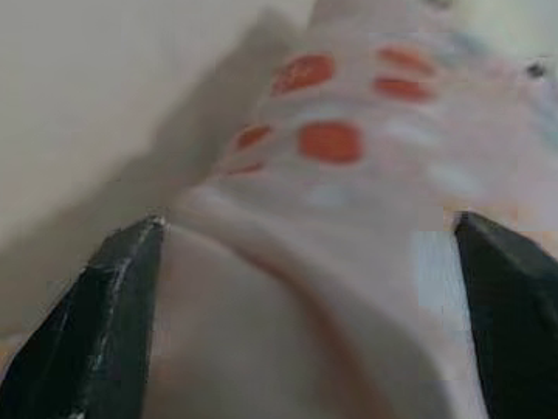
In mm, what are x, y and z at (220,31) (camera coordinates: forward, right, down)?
(437, -41, -125)

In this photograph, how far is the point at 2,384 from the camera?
7.4 centimetres

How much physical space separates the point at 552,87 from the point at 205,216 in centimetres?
30.7

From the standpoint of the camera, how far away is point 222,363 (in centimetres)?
11.7

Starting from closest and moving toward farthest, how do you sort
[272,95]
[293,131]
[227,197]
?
[227,197]
[293,131]
[272,95]

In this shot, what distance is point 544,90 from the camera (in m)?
0.371

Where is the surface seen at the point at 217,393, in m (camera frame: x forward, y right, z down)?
(0.113, -0.011, 0.032)

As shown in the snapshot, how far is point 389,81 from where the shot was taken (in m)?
0.289

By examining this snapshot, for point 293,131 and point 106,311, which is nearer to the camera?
point 106,311

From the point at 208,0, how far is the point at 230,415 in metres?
0.390

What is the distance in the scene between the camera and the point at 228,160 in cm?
23.3

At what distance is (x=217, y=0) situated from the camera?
46.1cm

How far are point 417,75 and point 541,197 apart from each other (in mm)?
92

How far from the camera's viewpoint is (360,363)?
4.63 inches

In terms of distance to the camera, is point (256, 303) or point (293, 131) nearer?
point (256, 303)

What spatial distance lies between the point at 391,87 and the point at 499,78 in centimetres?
10.1

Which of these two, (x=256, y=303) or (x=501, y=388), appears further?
(x=256, y=303)

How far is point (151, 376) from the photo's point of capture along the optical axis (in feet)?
0.378

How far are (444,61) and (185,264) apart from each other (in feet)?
0.781

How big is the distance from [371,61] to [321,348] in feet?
0.716

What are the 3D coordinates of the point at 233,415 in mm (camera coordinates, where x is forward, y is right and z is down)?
(110, -8, 35)

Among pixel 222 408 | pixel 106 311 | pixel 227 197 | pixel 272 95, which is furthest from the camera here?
pixel 272 95

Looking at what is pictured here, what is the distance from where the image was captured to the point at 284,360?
11.9 cm
